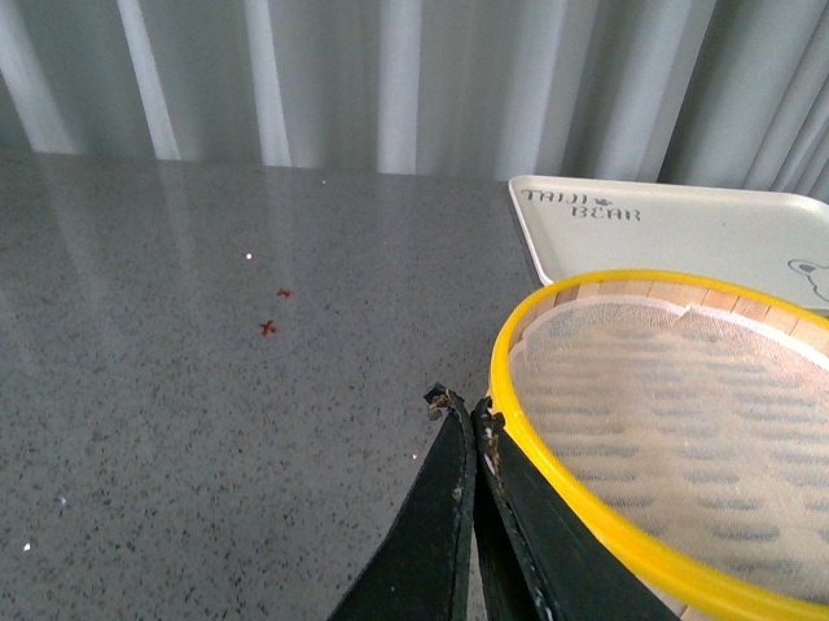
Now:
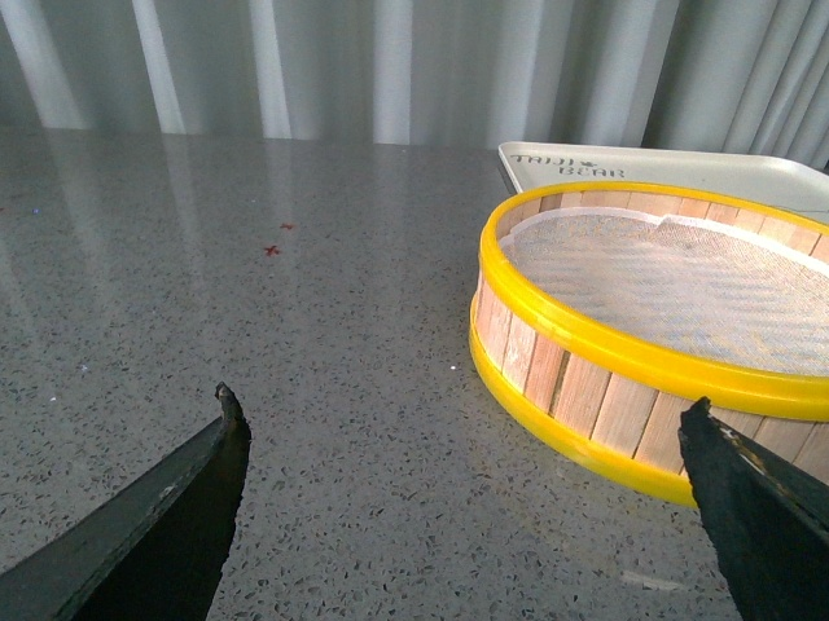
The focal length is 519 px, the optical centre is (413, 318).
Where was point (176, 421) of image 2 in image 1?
[160, 579]
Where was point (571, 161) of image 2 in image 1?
[585, 198]
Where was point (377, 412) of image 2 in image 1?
hidden
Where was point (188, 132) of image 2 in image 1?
[183, 158]
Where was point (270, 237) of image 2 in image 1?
[266, 308]
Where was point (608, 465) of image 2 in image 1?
out of view
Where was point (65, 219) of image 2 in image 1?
[50, 281]
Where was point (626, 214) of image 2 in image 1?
[646, 302]
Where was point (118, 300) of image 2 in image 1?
[102, 401]
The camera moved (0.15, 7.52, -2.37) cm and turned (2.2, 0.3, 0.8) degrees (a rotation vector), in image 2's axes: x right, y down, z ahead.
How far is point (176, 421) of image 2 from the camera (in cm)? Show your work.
Same point in image 1: (160, 579)
Lens distortion: small
Corrected for the turn = (160, 579) rotated by (-2.2, -0.3, -0.8) degrees = (155, 609)
Parallax in y = 609 - 421 = 188 px
Pixels from centre = 609 - 318 = 291 px
Depth = (focal length * move down - pixels from centre * move ahead) / parallax = (519 * 7.52 - 291 * (-2.37)) / 188 = (3902.88 - (-689.67)) / 188 = 4592.55 / 188 = 24.4 cm
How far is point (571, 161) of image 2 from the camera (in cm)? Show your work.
Same point in image 1: (585, 198)
Lens distortion: small
Corrected for the turn = (585, 198) rotated by (-2.2, -0.3, -0.8) degrees = (579, 217)
Parallax in y = 217 - 161 = 56 px
Pixels from centre = 217 - 318 = -101 px
Depth = (focal length * move down - pixels from centre * move ahead) / parallax = (519 * 7.52 - (-101) * (-2.37)) / 56 = (3902.88 - 239.37) / 56 = 3663.51 / 56 = 65.4 cm
